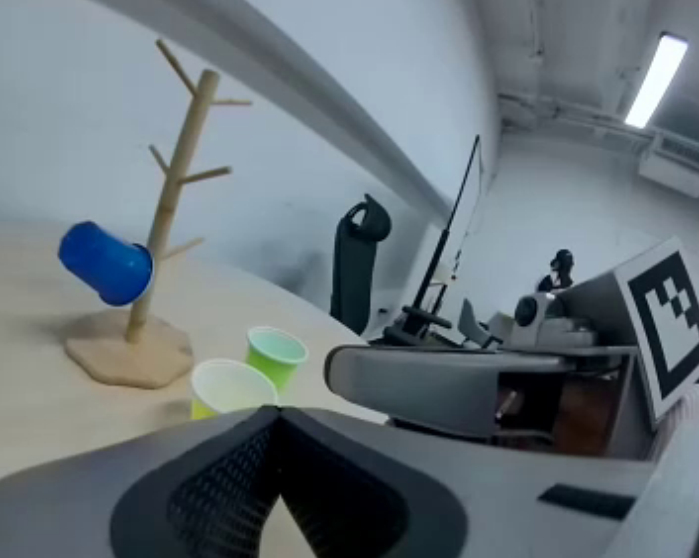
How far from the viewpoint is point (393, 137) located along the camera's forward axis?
1.440 meters

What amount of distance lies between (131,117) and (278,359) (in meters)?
0.777

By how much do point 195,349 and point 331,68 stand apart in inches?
40.63

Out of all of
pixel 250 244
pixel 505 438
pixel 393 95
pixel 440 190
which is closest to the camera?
pixel 505 438

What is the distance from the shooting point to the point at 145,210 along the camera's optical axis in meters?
0.741

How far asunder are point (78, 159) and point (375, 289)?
210.7cm

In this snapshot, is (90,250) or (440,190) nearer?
(90,250)

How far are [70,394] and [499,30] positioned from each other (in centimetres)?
337.9

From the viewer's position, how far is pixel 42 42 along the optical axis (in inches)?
12.77

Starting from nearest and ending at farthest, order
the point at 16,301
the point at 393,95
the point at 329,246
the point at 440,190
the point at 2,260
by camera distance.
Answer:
the point at 16,301
the point at 2,260
the point at 393,95
the point at 329,246
the point at 440,190

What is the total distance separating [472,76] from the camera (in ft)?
7.123

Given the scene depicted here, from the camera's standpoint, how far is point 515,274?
358.3 centimetres

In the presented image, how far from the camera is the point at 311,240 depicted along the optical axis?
1.486 metres

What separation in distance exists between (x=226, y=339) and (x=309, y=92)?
1072 millimetres

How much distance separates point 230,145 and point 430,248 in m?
2.614

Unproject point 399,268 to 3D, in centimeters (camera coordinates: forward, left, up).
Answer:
(265.8, -43.3, 9.3)

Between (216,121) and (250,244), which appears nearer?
(216,121)

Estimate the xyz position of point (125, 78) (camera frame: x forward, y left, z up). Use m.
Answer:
(0.534, 0.559, 0.530)

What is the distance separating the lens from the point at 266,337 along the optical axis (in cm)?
34.8

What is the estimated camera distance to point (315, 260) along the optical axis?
1.579m

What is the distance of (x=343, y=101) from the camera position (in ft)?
3.755

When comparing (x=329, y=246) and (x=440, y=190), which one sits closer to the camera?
(x=329, y=246)

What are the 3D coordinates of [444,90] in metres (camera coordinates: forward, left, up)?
(1.788, -0.681, 1.224)
